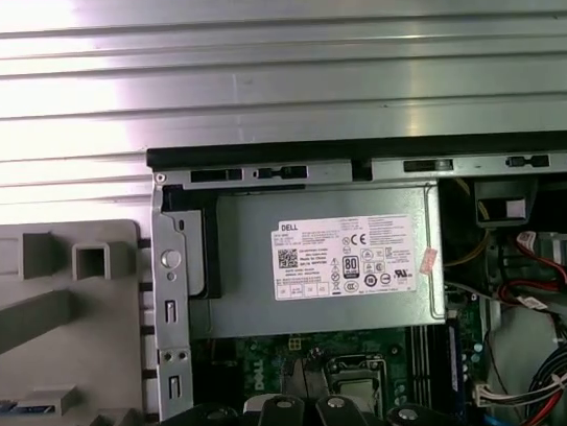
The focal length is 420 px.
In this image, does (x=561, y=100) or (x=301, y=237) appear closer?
(x=301, y=237)

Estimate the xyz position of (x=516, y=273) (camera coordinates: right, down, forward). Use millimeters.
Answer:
(191, 49, 341)

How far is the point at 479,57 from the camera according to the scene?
0.398 metres

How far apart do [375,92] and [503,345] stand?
26.6 centimetres

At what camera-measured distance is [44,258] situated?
35.4 centimetres

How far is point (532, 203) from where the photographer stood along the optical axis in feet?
0.767

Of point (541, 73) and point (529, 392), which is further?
point (541, 73)

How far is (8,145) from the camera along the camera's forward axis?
0.373 metres

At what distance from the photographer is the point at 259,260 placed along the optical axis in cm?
22.3

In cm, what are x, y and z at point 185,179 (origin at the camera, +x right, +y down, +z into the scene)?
(-5.1, -1.8, 21.4)

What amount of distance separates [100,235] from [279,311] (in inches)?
8.62

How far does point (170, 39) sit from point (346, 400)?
0.365m

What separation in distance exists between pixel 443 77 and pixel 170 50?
0.259 metres

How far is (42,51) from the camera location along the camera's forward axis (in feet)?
1.239

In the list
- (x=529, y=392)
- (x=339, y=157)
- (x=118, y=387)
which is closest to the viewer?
(x=339, y=157)

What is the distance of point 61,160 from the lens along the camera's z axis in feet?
1.229

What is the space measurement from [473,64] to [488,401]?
11.99 inches

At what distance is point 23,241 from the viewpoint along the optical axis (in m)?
0.327

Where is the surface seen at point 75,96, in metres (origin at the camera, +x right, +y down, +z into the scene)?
(-0.192, -0.108, 0.377)

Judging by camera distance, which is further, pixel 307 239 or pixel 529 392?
pixel 529 392

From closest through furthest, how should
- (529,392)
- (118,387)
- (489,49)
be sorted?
(529,392) → (118,387) → (489,49)

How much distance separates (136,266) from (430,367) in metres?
0.277

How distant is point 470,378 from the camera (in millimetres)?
356
